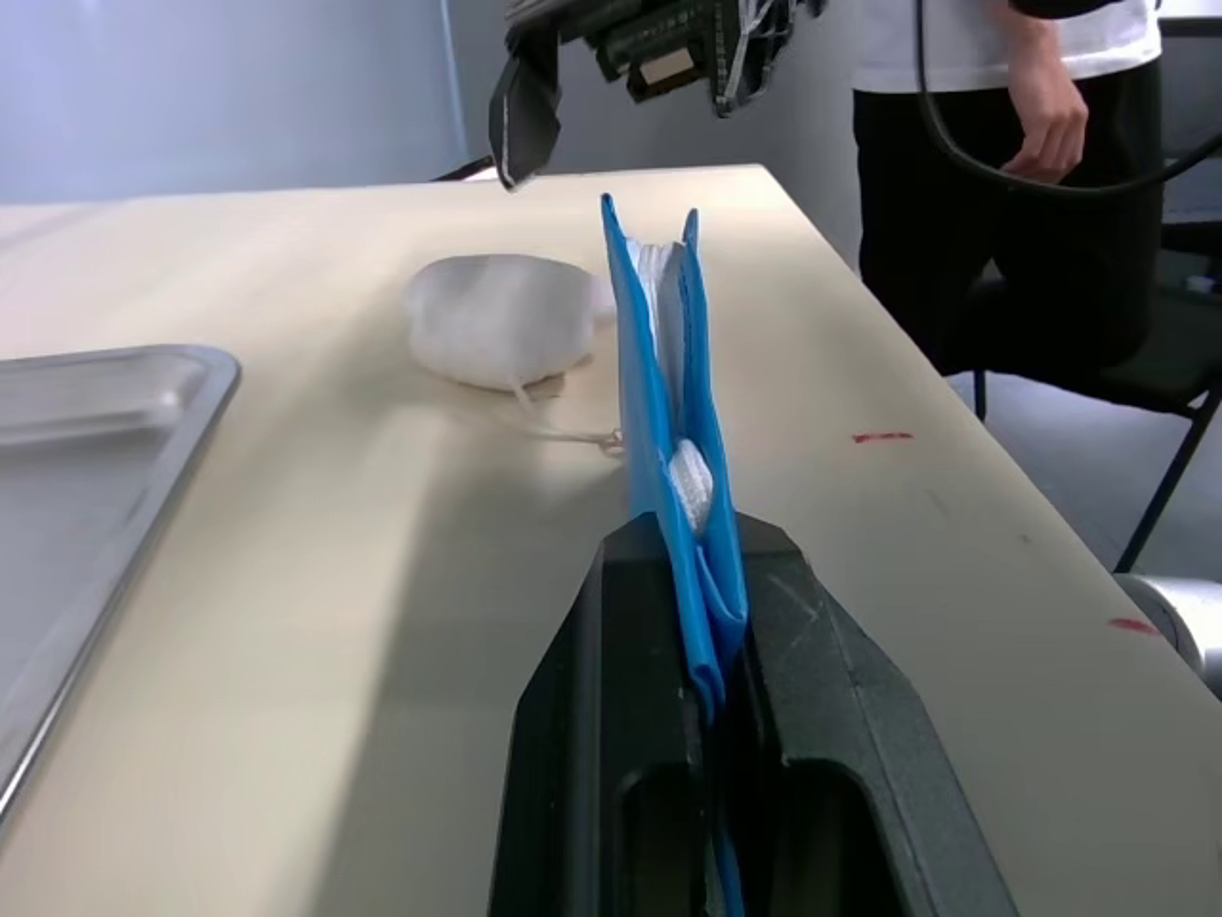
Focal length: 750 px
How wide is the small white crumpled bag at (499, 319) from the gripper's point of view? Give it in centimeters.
8.0
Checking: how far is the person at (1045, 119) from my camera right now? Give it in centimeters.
79.1
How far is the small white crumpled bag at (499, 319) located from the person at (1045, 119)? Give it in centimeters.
77.8
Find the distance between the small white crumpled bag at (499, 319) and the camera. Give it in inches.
11.3
